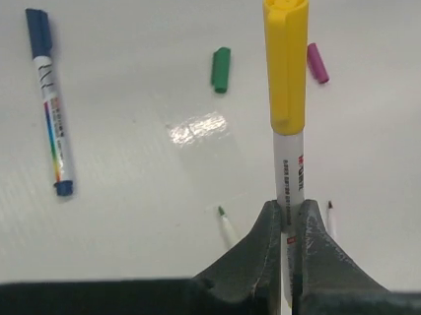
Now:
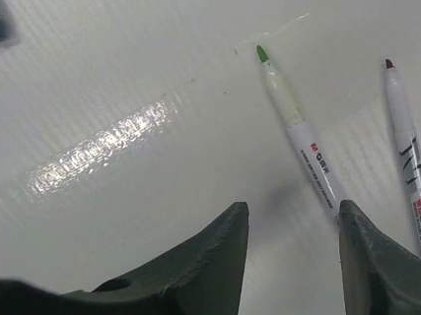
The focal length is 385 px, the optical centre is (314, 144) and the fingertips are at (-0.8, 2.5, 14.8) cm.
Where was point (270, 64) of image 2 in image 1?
[225, 216]
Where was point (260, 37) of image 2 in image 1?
[220, 204]
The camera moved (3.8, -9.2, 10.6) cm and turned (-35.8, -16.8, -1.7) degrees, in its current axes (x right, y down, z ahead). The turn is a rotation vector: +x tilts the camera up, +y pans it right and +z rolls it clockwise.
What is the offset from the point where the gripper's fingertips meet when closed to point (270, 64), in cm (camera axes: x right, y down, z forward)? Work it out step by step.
Match in image 1: (225, 216)
Lens distortion: small
With the camera's turn undone = (225, 216) rotated by (35.8, 16.8, 1.7) degrees = (342, -39)
Shift in y = -39 - 64 = -103 px
Pixels from centre = -39 - 144 = -183 px
Depth = (focal length · move down - pixels from centre · move ahead) / shift = (385 · (-9.2) - (-183) · 10.6) / (-103) = (-3542 - (-1939.8)) / (-103) = -1602.2 / (-103) = 15.6 cm
Right of the camera = (x - centre x) · depth / focal length = (270 - 314) · 15.6 / 385 = -1.8 cm
Down from the camera = (y - centre y) · depth / focal length = (64 - 144) · 15.6 / 385 = -3.2 cm
Offset = (right, down, depth) - fingertips = (-1.8, -3.2, 15.6) - (-0.8, 2.5, 14.8) = (-1.0, -5.7, 0.8) cm
Between the fingers? no
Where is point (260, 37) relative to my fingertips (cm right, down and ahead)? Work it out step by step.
Match in image 1: (220, 204)
Lens distortion: small
With the camera's turn undone = (220, 204) rotated by (35.8, 16.8, 1.7) degrees = (337, -53)
Shift in y = -53 - 37 = -90 px
Pixels from centre = -53 - 144 = -197 px
Depth = (focal length · move down - pixels from centre · move ahead) / shift = (385 · (-9.2) - (-197) · 10.6) / (-90) = (-3542 - (-2088.2)) / (-90) = -1453.8 / (-90) = 16.2 cm
Right of the camera = (x - centre x) · depth / focal length = (260 - 314) · 16.2 / 385 = -2.3 cm
Down from the camera = (y - centre y) · depth / focal length = (37 - 144) · 16.2 / 385 = -4.5 cm
Offset = (right, down, depth) - fingertips = (-2.3, -4.5, 16.2) - (-0.8, 2.5, 14.8) = (-1.5, -7.0, 1.4) cm
Between the fingers? no
